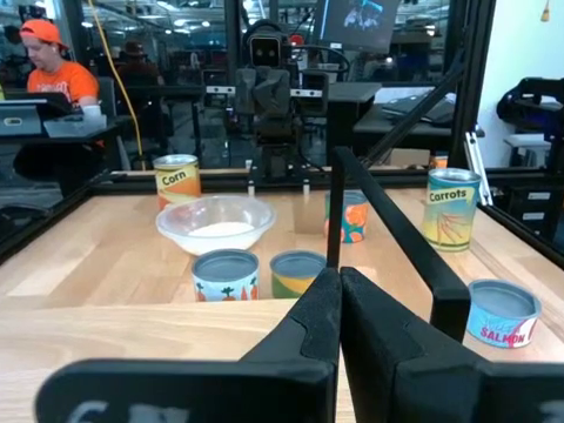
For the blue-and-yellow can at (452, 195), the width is 6 centimetres.
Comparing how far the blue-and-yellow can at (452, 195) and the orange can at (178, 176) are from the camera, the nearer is the blue-and-yellow can.
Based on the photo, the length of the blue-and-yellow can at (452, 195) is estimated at 11 centimetres.
